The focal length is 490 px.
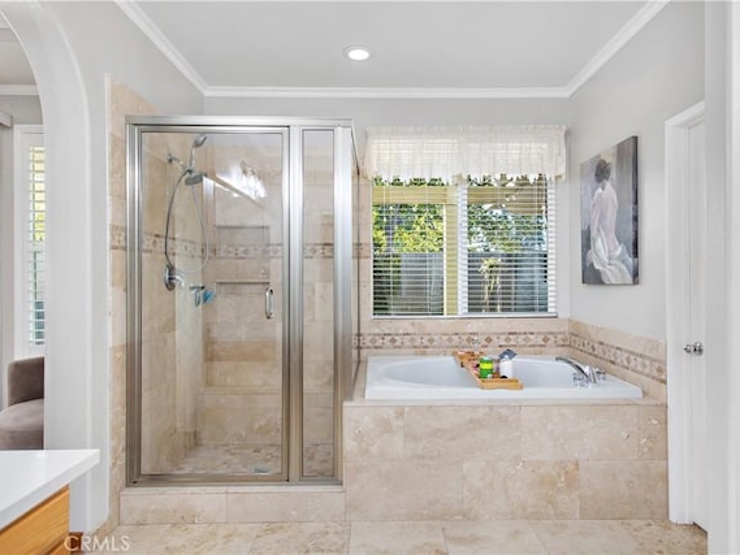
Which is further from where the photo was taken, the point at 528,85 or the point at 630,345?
the point at 528,85

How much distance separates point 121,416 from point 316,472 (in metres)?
0.96

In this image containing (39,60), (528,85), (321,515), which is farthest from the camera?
(528,85)

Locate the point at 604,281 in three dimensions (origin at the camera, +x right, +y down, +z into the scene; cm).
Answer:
(139, 2, 289)

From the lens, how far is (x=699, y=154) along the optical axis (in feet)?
7.50

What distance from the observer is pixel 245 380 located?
2523mm

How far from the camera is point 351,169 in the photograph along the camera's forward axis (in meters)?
2.58

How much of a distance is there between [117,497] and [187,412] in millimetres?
470

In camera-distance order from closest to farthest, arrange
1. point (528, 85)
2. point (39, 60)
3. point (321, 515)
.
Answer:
point (39, 60) < point (321, 515) < point (528, 85)

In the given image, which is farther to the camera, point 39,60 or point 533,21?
point 533,21

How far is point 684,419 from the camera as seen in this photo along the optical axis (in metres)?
2.30

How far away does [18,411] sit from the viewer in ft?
8.87

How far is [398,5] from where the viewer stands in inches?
95.2

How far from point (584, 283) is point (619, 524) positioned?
4.83 feet

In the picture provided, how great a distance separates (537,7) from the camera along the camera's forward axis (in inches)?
95.2

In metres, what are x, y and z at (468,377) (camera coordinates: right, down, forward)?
(0.63, 0.64, 3.15)

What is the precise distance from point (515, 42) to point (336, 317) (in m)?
1.84

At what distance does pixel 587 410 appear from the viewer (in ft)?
7.73

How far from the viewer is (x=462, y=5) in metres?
2.42

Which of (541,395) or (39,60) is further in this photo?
(541,395)

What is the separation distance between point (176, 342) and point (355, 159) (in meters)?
1.51

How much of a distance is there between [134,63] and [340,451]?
87.3 inches

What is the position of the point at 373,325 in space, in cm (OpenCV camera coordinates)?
(3, 35, 359)
